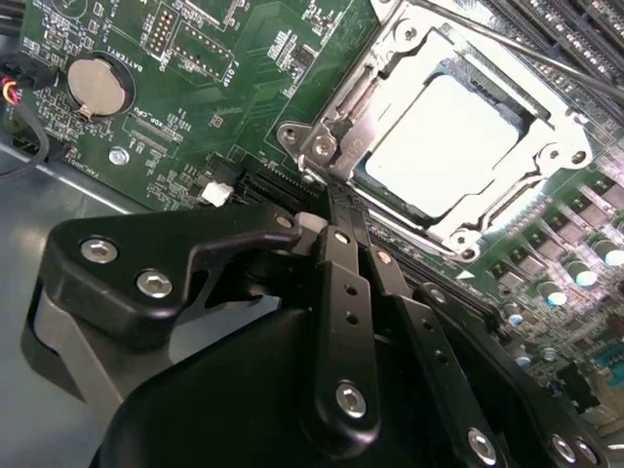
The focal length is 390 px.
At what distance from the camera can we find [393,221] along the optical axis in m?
0.16

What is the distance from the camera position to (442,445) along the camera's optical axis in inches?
2.55

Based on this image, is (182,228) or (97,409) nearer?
(97,409)

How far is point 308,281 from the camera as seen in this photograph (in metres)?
0.10

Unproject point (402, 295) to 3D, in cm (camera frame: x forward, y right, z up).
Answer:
(10.2, 2.4, -1.7)

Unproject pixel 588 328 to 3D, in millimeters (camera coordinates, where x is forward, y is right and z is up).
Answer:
(192, 140, -48)

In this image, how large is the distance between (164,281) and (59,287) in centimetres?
1.7

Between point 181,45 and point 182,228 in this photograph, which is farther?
point 181,45

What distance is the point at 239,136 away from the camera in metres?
0.15

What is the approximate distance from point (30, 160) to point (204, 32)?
0.252 ft

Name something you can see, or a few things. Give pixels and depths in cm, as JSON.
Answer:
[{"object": "thin lever", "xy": [546, 58], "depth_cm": 12.6}, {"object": "round coin battery", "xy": [97, 83], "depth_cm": 13.4}, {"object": "green board", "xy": [224, 88], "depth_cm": 13.8}, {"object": "cover", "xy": [556, 127], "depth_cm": 13.6}, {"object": "cpu", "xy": [444, 146], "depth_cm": 13.7}]

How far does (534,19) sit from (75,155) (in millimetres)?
173

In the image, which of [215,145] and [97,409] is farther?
[215,145]

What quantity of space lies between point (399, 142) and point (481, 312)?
97 millimetres

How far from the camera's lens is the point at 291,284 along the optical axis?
4.43 inches

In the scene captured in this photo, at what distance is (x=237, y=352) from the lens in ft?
0.23

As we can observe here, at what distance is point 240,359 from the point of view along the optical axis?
7.0cm

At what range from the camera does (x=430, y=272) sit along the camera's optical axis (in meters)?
0.17
